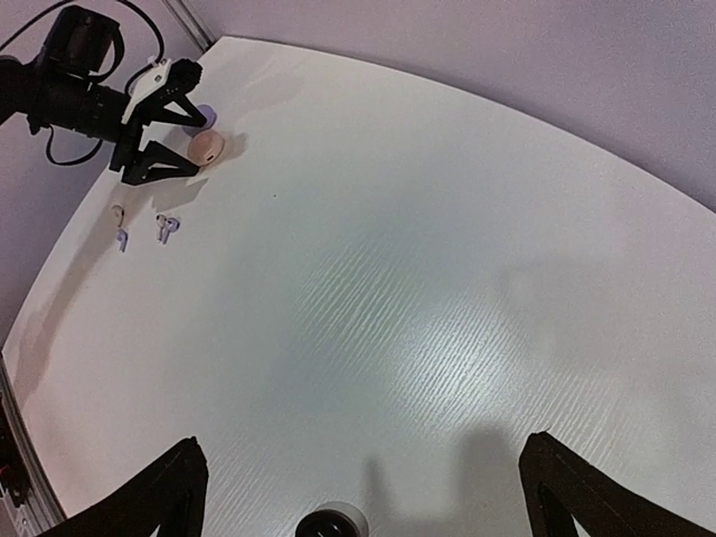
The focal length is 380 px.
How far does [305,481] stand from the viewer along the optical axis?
272 mm

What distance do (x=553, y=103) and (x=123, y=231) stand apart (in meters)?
0.522

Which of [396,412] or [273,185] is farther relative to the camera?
[273,185]

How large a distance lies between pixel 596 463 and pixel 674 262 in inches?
7.02

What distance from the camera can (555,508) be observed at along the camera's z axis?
0.077 m

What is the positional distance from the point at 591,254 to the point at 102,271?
555 millimetres

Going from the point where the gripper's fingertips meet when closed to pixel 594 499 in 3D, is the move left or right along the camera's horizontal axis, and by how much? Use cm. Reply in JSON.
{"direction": "right", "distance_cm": 4.7}

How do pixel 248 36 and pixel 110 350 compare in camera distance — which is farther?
pixel 248 36

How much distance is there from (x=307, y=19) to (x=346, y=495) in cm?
51.9

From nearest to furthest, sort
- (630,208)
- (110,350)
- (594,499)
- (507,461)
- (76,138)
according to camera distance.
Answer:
1. (594,499)
2. (507,461)
3. (630,208)
4. (110,350)
5. (76,138)

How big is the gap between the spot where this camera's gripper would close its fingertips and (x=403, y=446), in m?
0.192

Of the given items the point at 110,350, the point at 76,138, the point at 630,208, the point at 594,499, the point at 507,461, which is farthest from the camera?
the point at 76,138

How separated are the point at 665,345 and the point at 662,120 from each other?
0.186m

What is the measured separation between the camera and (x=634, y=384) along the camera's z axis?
0.230 meters

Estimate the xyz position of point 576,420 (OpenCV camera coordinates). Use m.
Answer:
(0.160, 0.112, 0.235)

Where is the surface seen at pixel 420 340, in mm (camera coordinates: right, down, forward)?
(47, 57, 291)

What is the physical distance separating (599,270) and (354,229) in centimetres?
21.5

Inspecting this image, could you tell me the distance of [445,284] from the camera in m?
0.301

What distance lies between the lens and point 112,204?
47.3 cm

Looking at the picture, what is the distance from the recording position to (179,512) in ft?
0.257

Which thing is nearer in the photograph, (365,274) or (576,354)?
(576,354)

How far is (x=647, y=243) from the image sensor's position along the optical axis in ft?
0.858

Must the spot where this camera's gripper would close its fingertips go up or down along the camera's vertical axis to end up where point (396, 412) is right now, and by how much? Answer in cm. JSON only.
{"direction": "down", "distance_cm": 5.7}

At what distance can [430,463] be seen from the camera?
254mm

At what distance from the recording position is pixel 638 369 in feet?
0.761

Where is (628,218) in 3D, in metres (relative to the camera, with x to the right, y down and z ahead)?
(0.233, -0.043, 0.273)

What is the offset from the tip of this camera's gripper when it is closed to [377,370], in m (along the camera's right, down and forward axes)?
(0.013, 0.028, 0.198)
